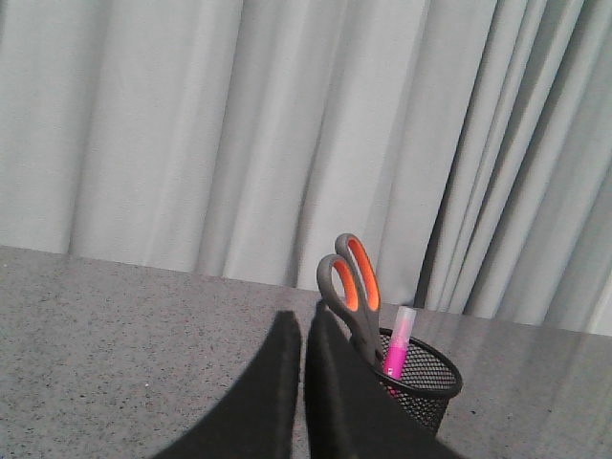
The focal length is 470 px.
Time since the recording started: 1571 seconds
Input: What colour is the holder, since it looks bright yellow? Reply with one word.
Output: Black
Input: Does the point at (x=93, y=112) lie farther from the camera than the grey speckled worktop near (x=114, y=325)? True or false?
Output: true
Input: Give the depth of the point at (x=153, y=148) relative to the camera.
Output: approximately 24.1 inches
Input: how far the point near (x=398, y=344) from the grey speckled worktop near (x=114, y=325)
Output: approximately 11.6 inches
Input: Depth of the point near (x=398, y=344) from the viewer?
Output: approximately 15.5 inches
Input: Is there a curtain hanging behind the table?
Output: Yes, there is.
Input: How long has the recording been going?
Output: 1571 seconds
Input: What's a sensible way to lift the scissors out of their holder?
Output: Grip them by the handles and pull them straight up, keeping the blades closed.
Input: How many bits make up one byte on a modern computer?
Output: Eight bits
